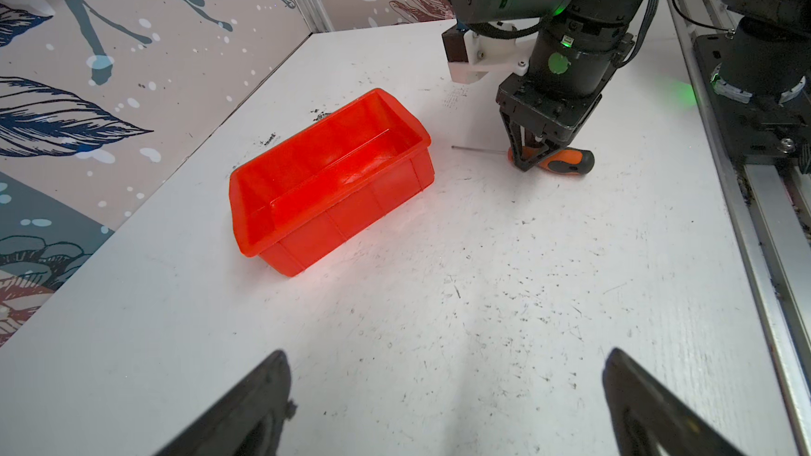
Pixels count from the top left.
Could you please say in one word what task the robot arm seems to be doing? Grasping
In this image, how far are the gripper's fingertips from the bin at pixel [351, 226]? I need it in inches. 9.3 in
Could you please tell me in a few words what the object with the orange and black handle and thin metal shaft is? A screwdriver
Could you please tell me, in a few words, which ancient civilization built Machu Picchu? The Inca civilization
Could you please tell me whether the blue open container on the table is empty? The open container is actually red, not blue, and it looks empty.
